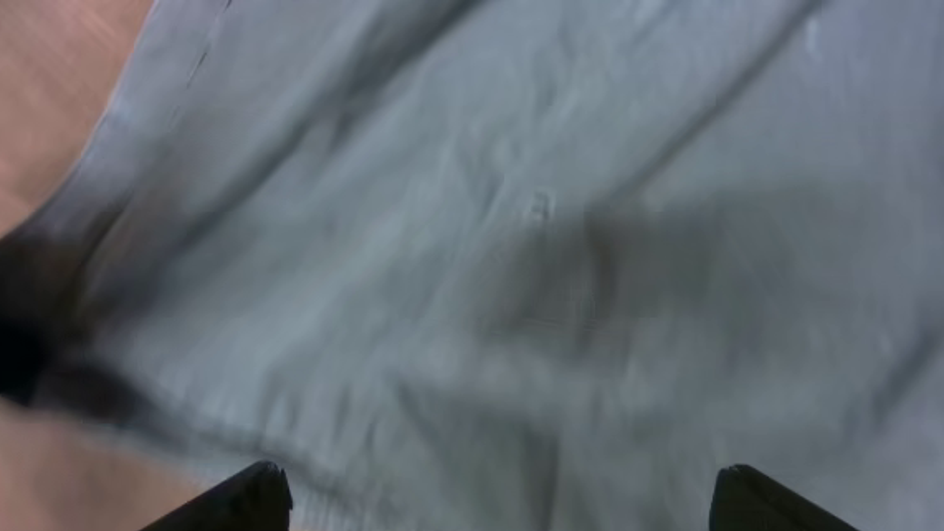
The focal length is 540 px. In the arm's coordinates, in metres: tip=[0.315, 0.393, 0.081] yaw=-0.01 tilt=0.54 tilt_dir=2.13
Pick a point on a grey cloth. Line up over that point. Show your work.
Grey cloth: at (510, 257)
Going straight down, the gripper lands at: (580, 406)
Offset right in the image ≈ -0.025 m
Offset up in the image ≈ 0.050 m
Image right, in the arm's axes = (cos(yaw), sin(yaw)) = (cos(-0.01), sin(-0.01)) = (1.000, -0.010)
Image up, in the arm's axes = (-sin(yaw), cos(yaw)) = (0.010, 1.000)
Move = offset right × image right + offset up × image up = -0.025 × (1.000, -0.010) + 0.050 × (0.010, 1.000) = (-0.025, 0.050) m
New position = tip + move = (0.315, 0.393) + (-0.025, 0.050) = (0.290, 0.443) m
Length of the move = √((-0.025)² + 0.050²) = 0.056 m
Lined up before moving (within 0.02 m)? 0.056 ≥ 0.02, so no
